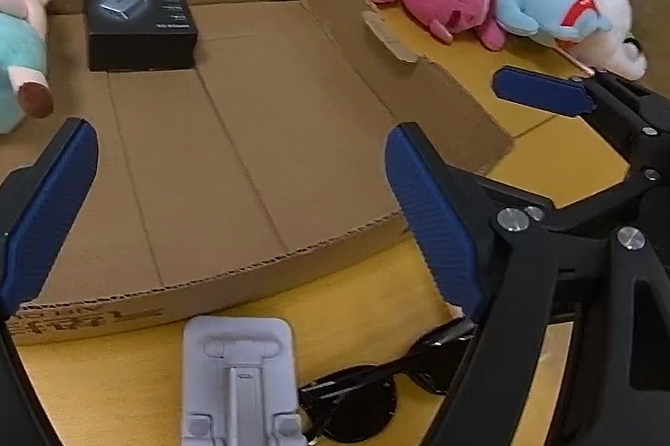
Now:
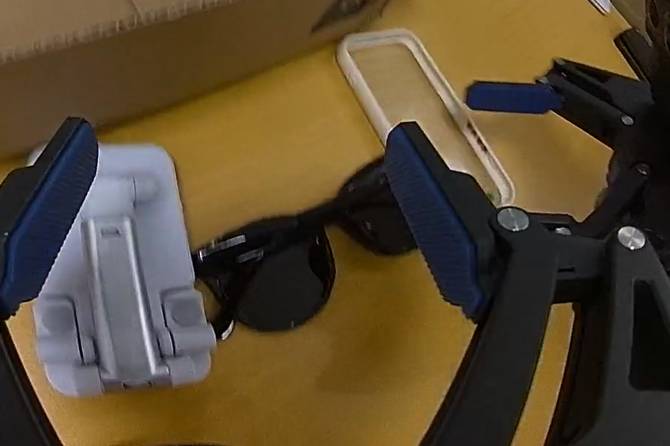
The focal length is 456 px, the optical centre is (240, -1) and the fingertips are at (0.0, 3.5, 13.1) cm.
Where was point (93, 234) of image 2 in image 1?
[233, 376]
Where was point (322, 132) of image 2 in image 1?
[404, 303]
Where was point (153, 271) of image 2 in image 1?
[271, 401]
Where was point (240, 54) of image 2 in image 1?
[348, 256]
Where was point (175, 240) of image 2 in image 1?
[288, 381]
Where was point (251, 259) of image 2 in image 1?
[338, 395]
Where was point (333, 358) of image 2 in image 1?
out of view
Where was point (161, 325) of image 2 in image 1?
[271, 434]
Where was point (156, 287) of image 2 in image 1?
[271, 411]
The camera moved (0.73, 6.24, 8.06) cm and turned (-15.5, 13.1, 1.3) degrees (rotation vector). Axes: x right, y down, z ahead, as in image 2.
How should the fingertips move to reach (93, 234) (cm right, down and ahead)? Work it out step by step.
Same point in image 1: (233, 376)
Lens distortion: too large to triangulate
Depth by eye ~ 14.8 cm
Right of the camera ~ -5.5 cm
Down from the camera ~ 8.8 cm
Offset = (right, down, depth) - fingertips = (-5.5, 8.8, 14.8) - (0.0, 3.5, 13.1) = (-5.5, 5.3, 1.7) cm
Between the fingers? no
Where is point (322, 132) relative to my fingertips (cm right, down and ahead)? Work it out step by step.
Same point in image 1: (404, 303)
Lens distortion: too large to triangulate
Depth by eye ~ 24.1 cm
Right of the camera ~ 4.5 cm
Down from the camera ~ 7.3 cm
Offset = (right, down, depth) - fingertips = (4.5, 7.3, 24.1) - (0.0, 3.5, 13.1) = (4.5, 3.8, 11.0) cm
Between the fingers? no
